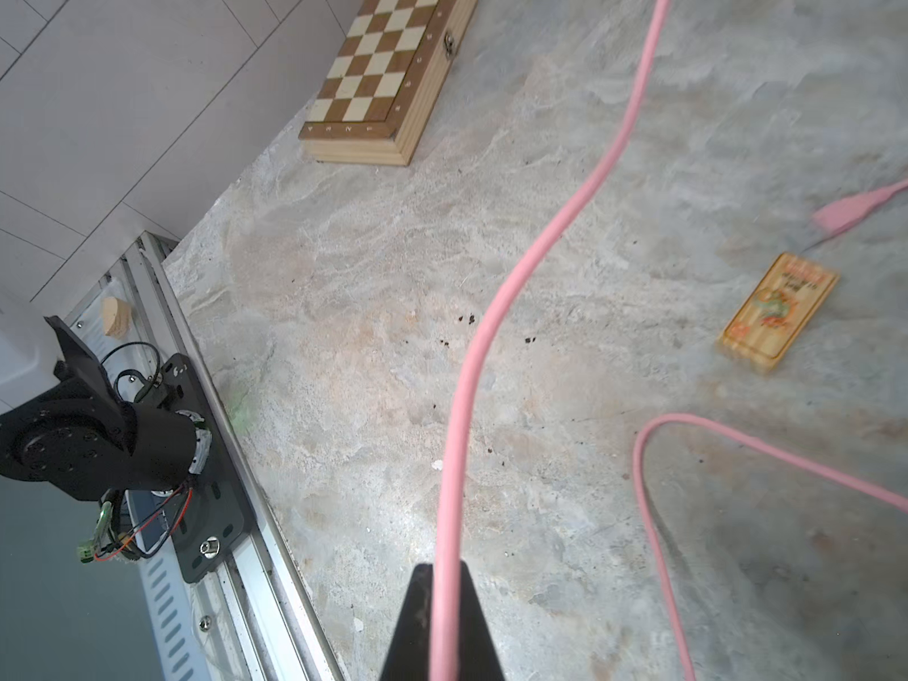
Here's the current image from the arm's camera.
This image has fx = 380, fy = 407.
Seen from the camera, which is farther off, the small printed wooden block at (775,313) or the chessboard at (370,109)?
chessboard
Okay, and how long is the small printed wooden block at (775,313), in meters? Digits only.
0.06
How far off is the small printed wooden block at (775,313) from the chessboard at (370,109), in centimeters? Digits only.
35
